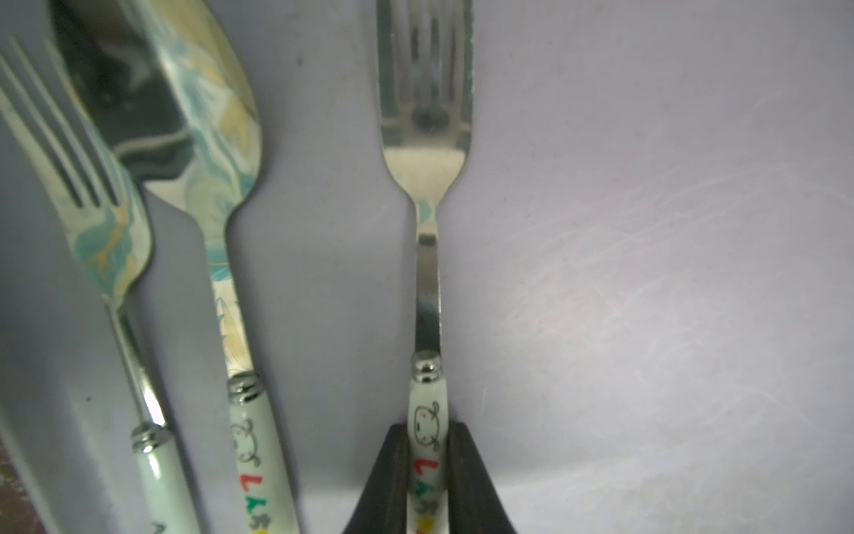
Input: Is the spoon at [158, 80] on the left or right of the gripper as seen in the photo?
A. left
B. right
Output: A
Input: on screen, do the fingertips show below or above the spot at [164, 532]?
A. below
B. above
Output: B
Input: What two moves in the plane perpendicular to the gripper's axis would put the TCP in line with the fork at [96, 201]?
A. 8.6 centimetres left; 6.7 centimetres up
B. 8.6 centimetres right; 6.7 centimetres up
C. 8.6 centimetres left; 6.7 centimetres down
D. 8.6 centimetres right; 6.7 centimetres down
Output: A
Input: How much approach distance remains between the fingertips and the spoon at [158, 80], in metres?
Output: 0.006 metres
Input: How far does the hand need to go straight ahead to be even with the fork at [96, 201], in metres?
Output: 0.015 metres
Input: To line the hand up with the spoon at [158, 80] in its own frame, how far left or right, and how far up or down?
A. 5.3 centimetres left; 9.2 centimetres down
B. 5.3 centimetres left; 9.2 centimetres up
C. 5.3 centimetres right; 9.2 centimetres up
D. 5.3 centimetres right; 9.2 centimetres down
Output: B
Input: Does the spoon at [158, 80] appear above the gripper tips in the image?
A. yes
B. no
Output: A
